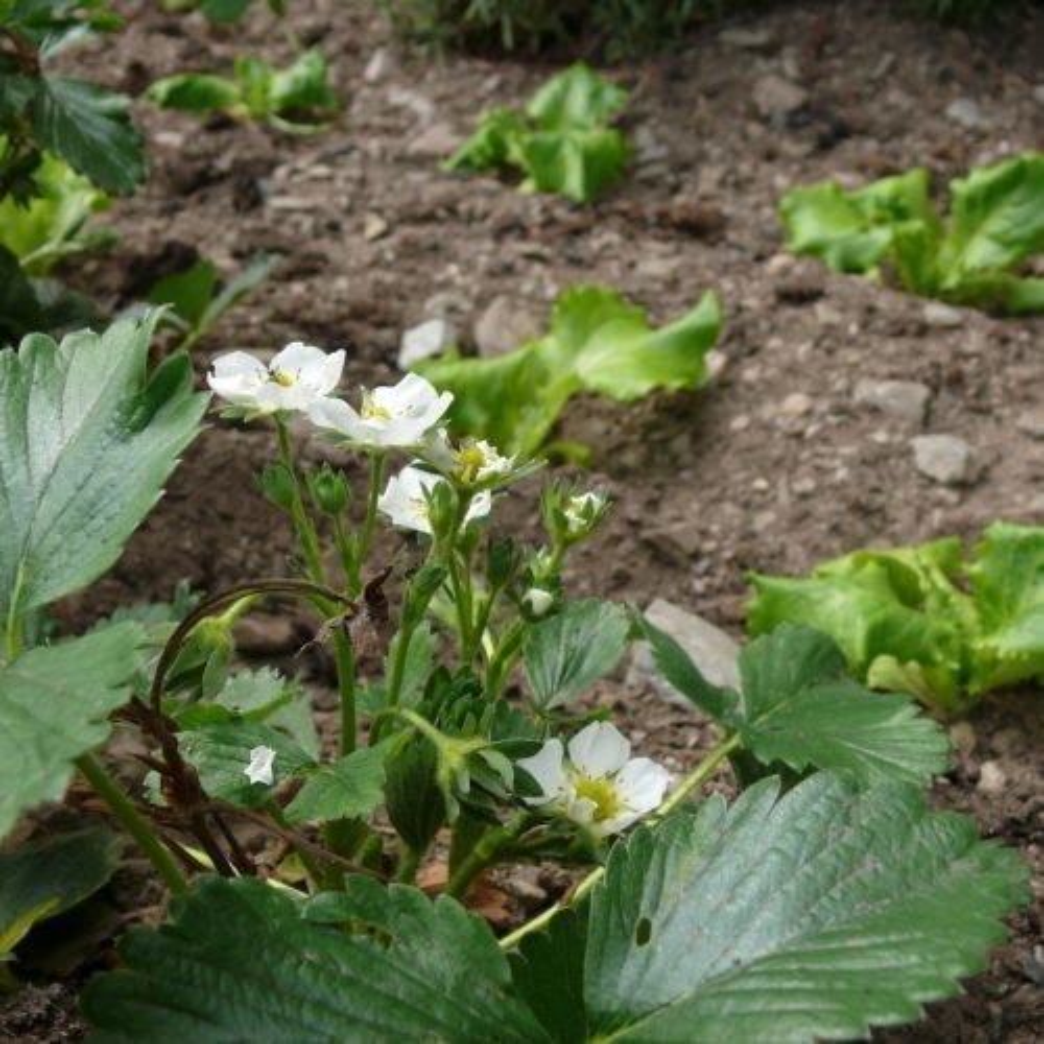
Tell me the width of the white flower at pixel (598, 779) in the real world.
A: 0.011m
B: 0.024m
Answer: B
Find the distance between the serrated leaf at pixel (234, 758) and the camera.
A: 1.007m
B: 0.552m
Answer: B
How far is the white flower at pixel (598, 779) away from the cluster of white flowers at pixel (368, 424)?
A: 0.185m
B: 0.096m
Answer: B
